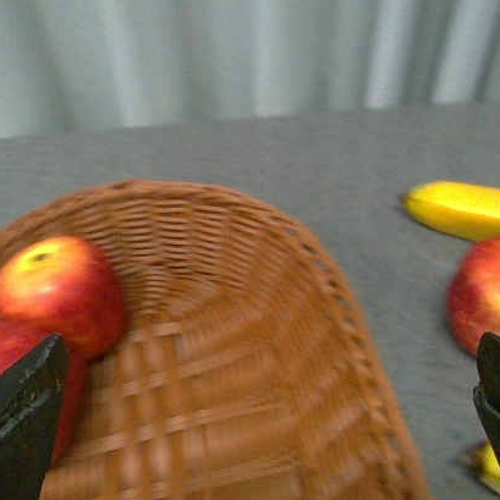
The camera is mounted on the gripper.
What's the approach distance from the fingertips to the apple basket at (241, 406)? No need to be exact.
approximately 4 inches
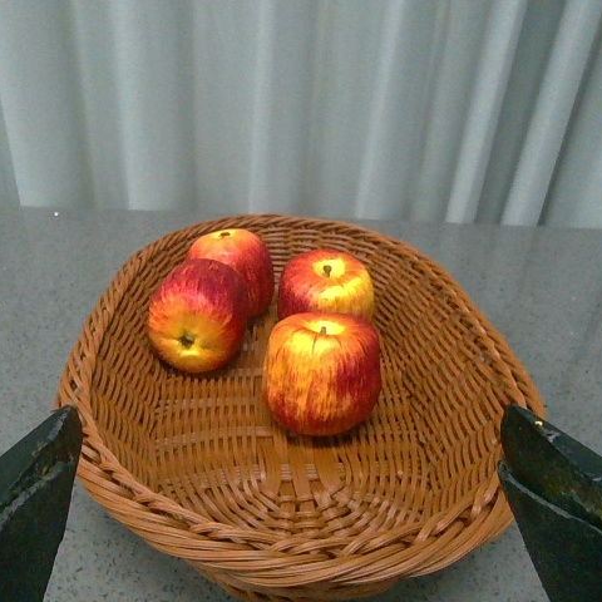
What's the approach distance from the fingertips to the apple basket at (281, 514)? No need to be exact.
approximately 3 inches
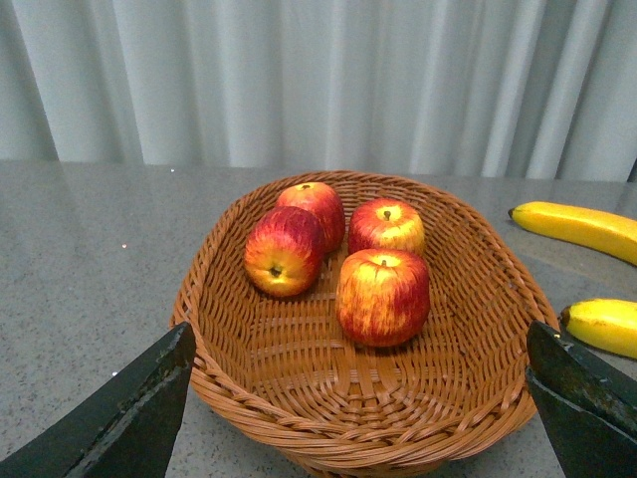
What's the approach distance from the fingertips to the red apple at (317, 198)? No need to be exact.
approximately 10 inches
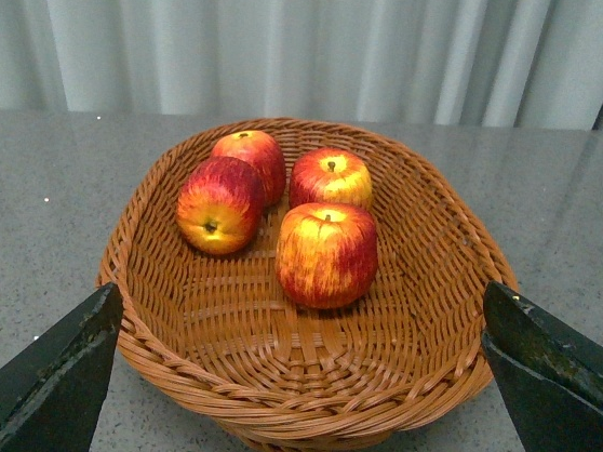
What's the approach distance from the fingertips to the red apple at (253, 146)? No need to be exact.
approximately 10 inches
